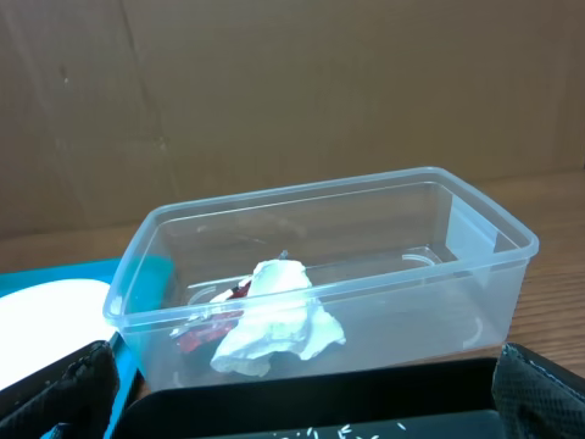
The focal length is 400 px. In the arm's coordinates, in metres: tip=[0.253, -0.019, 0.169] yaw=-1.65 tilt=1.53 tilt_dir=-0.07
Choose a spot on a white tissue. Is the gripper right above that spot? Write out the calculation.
White tissue: pixel (287, 327)
Spot straight below the gripper: below the picture
Gap right in the picture ≈ -0.026 m
Gap up in the picture ≈ 0.150 m
Picture right, in the arm's axes = (cos(yaw), sin(yaw)) = (cos(-1.65), sin(-1.65)) = (-0.079, -0.997)
Picture up, in the arm's axes = (-sin(yaw), cos(yaw)) = (0.997, -0.079)
Move = gap right × picture right + gap up × picture up = -0.026 × (-0.079, -0.997) + 0.150 × (0.997, -0.079) = (0.152, 0.014) m
New position = tip + move = (0.253, -0.019) + (0.152, 0.014) = (0.405, -0.005) m
Length of the move = √(0.152² + 0.014²) = 0.153 m
Lined up (within 0.02 m)? 0.153 ≥ 0.02, so no
